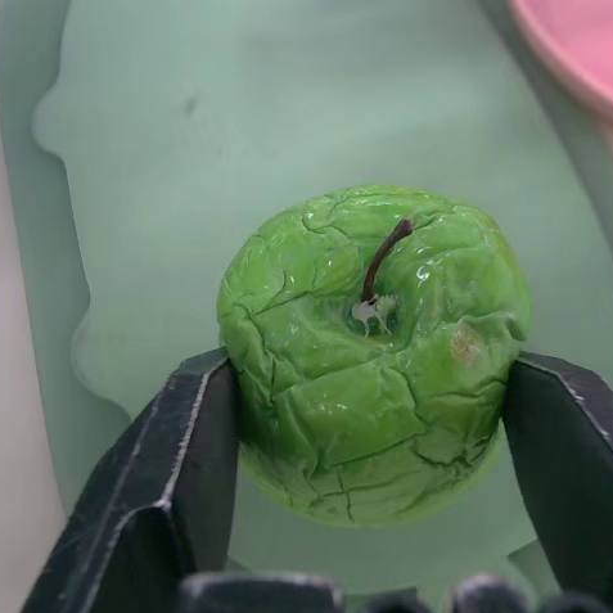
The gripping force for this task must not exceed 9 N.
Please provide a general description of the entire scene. A wrinkled green apple with a dark brown stem is positioned between two black gripper fingers. Beneath it lies a pale green surface with a wavy edge on the left. Part of a pink object with a curved rim is visible in the upper right corner.
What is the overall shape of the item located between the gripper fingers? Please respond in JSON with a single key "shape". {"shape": "round"}
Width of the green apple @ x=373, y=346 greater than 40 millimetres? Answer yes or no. Yes
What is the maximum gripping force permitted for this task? The maximum permitted gripping force is 9 N.
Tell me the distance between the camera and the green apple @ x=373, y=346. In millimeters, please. 83 millimetres
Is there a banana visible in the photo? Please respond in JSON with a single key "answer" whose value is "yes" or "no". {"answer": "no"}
